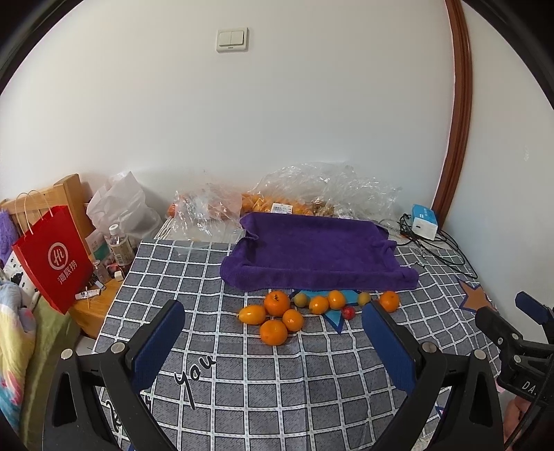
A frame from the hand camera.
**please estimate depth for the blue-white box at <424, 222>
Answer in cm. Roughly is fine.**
54 centimetres

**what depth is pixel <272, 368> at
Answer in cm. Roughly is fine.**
25 centimetres

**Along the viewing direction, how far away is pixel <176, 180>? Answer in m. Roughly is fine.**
0.63 metres

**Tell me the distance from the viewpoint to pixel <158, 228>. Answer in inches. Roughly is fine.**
25 inches

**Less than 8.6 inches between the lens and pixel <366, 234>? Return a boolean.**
False

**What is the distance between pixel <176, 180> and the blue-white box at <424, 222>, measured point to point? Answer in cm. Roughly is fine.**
81 centimetres

